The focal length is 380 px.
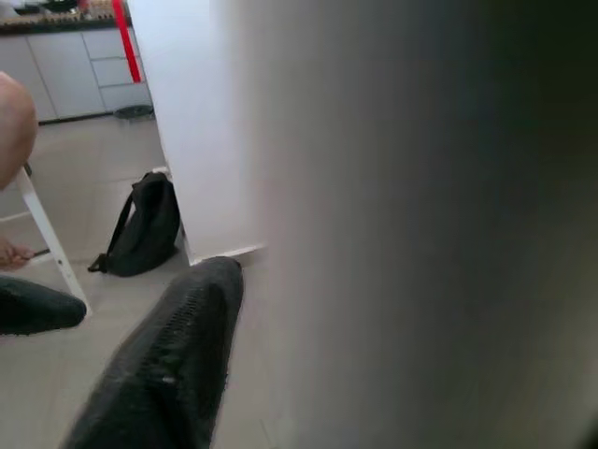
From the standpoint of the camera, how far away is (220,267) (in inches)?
3.64

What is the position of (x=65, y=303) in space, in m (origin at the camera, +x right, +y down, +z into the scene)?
(-0.115, 0.040, 0.183)

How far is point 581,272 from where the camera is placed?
10.6 cm

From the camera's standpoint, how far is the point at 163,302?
0.083 metres

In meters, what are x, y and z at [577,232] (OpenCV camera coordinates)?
(0.074, 0.003, 0.101)

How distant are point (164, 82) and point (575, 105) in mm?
1021

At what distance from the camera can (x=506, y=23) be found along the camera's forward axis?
87 millimetres

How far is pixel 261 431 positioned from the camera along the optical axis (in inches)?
33.44

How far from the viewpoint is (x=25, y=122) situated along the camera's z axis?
86.7 cm

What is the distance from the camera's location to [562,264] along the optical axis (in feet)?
0.351

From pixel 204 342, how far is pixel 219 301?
0.011 metres

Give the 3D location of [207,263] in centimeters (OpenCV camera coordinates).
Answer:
(-2.6, 1.1, 10.4)

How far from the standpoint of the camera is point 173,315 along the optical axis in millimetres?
71

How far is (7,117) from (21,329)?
90.3 cm

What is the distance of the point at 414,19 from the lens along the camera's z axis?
98 mm
